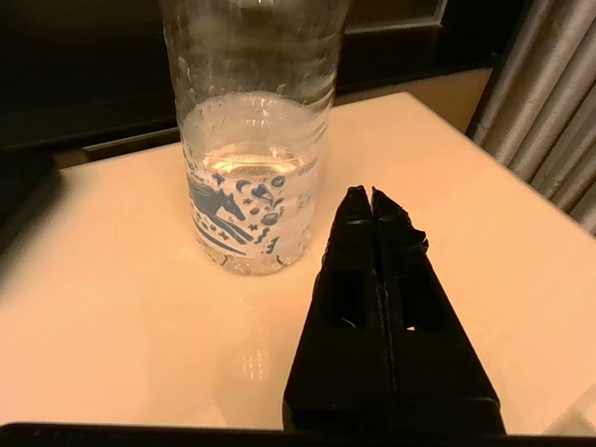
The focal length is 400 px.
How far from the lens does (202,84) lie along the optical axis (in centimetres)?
14.2

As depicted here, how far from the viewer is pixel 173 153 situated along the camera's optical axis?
11.43 inches

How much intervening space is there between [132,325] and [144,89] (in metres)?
0.272

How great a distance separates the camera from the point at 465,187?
29.6 cm

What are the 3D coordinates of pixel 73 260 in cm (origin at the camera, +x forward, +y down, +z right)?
(22.5, 2.0, -12.0)

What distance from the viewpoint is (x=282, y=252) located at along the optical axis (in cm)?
21.1

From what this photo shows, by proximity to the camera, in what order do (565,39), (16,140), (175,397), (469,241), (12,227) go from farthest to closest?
1. (565,39)
2. (16,140)
3. (469,241)
4. (12,227)
5. (175,397)

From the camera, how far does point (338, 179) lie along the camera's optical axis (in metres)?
0.293

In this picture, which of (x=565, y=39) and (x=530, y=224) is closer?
(x=530, y=224)

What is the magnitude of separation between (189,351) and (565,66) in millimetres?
642

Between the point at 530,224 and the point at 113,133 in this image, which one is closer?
the point at 530,224

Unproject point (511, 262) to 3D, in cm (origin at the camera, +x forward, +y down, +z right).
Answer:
(24.6, 2.5, 13.8)

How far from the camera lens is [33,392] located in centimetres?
17.9

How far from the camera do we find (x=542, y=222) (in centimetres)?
27.3

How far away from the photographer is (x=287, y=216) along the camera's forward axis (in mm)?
190

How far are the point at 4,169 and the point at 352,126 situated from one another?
0.243 m

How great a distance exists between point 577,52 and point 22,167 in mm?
664
